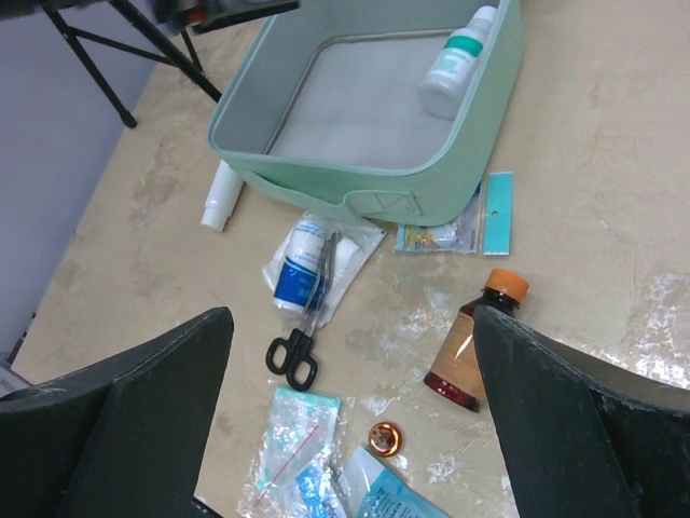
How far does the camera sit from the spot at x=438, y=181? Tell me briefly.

The spot at x=438, y=181 has a depth from the camera of 301 millimeters.

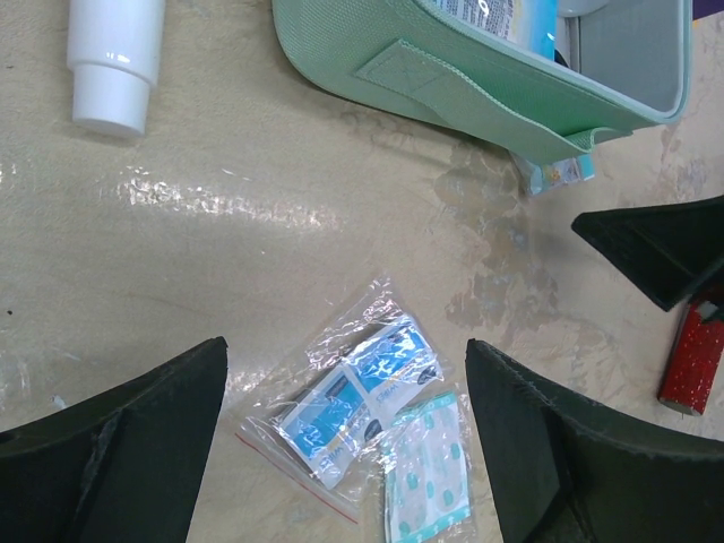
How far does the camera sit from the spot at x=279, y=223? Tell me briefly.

The spot at x=279, y=223 has a depth from the camera of 232 millimeters.

